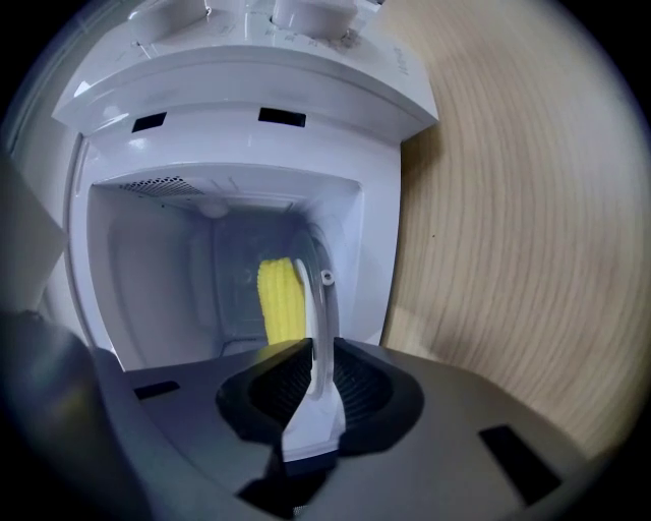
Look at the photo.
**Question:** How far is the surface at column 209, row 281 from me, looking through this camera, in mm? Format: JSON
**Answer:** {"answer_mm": 247}

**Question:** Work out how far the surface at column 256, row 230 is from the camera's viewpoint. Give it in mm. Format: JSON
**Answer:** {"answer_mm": 275}

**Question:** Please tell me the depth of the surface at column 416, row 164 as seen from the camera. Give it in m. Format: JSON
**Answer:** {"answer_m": 0.092}

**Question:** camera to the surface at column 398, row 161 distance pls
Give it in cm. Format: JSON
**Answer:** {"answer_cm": 8.5}

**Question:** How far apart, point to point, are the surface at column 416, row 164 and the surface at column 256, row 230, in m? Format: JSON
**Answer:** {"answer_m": 0.269}

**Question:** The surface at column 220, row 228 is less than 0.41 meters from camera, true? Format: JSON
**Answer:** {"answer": true}

